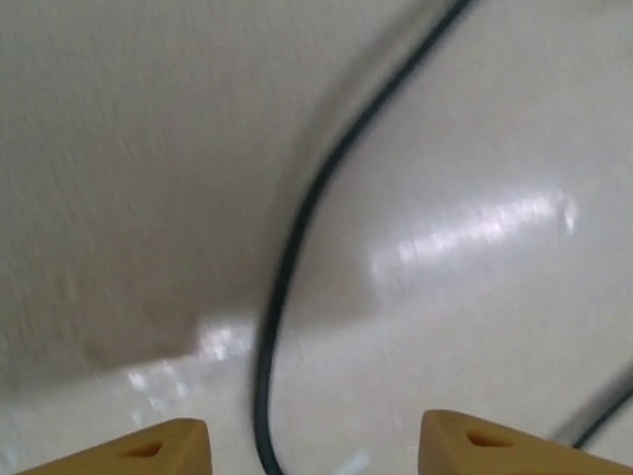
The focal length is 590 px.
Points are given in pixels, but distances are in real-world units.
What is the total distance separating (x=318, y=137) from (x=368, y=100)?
1.1cm

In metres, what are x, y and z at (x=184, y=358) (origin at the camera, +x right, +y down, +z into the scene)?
(-0.025, 0.023, 0.112)

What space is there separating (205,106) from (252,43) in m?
0.01

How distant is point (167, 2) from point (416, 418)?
96 millimetres

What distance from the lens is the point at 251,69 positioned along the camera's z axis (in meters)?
0.10

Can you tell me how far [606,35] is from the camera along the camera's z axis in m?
0.11

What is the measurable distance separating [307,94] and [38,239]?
51 millimetres

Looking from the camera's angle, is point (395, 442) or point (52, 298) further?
point (395, 442)

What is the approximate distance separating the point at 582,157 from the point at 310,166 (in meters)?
0.06

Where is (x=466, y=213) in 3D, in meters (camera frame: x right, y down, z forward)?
(0.029, -0.005, 0.115)

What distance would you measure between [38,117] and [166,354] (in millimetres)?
48

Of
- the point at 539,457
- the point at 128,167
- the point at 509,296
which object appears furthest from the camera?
the point at 509,296

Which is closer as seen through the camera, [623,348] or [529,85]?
[529,85]

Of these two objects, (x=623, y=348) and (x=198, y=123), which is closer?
(x=198, y=123)

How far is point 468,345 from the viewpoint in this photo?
126 mm

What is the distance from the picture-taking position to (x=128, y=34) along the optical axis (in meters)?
0.09

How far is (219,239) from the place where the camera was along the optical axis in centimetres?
10.5

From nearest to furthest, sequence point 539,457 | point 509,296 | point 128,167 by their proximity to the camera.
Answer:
point 539,457
point 128,167
point 509,296

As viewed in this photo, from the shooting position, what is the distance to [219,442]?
120mm

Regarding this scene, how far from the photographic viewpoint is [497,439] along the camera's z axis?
0.267 ft

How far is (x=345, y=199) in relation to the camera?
108 millimetres

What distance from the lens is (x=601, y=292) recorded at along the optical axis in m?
0.13

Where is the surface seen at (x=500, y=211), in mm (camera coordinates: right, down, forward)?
(36, -5, 117)
